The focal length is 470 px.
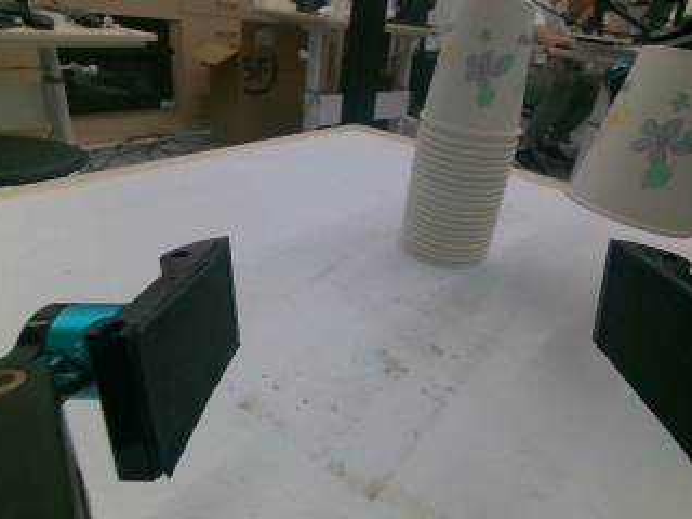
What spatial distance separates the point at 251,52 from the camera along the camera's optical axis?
2397 millimetres

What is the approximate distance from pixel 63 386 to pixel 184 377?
0.056 feet

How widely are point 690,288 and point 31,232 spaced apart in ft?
1.25

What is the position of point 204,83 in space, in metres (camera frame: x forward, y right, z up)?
(2.749, -0.811, 1.016)

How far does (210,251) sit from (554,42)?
281.6cm

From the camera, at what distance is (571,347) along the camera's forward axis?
0.906 feet

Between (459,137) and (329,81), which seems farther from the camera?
(329,81)

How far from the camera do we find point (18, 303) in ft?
0.87

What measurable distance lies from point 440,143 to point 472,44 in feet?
0.21

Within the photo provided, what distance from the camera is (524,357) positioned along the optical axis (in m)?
0.26

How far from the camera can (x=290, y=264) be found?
0.33 meters

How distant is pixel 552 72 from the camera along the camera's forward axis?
8.846 ft

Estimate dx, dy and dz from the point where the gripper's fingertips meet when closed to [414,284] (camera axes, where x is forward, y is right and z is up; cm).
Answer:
(21.0, 3.1, -1.0)

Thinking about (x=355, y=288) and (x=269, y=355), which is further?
(x=355, y=288)

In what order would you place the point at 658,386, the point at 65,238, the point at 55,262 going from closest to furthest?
the point at 658,386 → the point at 55,262 → the point at 65,238

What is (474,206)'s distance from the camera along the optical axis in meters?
0.33

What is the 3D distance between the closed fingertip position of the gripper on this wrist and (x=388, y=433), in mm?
117

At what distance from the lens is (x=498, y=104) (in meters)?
0.30

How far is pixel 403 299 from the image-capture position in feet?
1.00

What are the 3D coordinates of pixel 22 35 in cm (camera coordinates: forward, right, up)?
(122.4, -81.1, 56.4)

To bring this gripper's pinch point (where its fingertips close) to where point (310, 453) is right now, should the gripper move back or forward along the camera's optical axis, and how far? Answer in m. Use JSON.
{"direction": "forward", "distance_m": 0.082}

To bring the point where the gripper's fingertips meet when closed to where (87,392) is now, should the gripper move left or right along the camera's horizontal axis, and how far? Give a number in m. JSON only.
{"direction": "left", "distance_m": 0.057}

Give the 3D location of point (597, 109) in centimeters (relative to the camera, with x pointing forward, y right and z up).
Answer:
(241.8, 134.7, 80.4)

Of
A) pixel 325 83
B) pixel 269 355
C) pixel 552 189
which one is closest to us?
pixel 269 355

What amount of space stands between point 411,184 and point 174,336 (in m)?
0.29

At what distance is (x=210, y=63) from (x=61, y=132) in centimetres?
94.0

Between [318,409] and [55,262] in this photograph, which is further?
[55,262]
